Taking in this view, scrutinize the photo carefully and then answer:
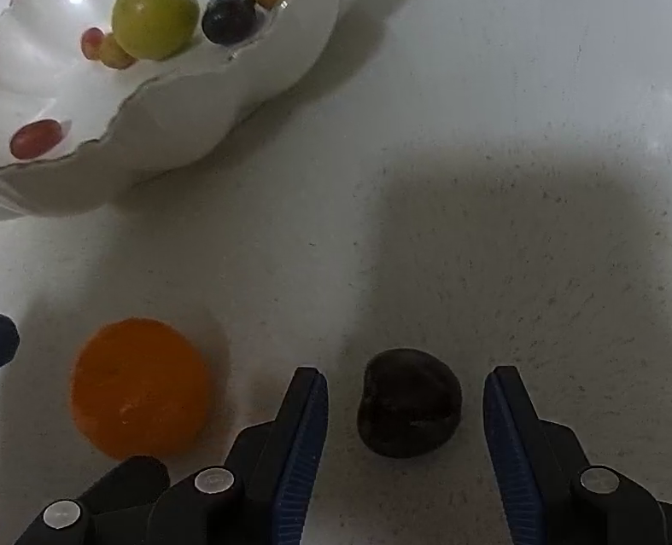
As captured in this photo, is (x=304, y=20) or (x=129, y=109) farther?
(x=304, y=20)

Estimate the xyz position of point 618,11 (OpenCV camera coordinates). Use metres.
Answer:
(0.134, -0.126, 0.205)

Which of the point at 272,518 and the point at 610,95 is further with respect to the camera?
the point at 610,95

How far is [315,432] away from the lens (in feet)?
0.352

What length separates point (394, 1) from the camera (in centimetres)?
24.9

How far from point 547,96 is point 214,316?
5.98 inches

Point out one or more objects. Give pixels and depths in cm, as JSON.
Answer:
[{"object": "dark plum", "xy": [411, 402], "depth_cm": 12.5}]

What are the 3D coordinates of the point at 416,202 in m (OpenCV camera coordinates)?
(0.028, -0.024, 0.180)

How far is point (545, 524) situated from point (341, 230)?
0.129 m

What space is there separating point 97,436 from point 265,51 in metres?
0.131

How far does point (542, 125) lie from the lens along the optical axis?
182mm

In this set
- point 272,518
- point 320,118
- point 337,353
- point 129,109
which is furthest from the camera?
point 320,118

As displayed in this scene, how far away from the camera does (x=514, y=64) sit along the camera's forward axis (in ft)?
0.664

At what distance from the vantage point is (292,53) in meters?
0.173

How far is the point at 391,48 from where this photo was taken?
0.228m

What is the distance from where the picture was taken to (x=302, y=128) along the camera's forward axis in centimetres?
21.5

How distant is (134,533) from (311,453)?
0.041 meters

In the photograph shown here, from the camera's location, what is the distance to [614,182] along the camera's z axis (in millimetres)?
162
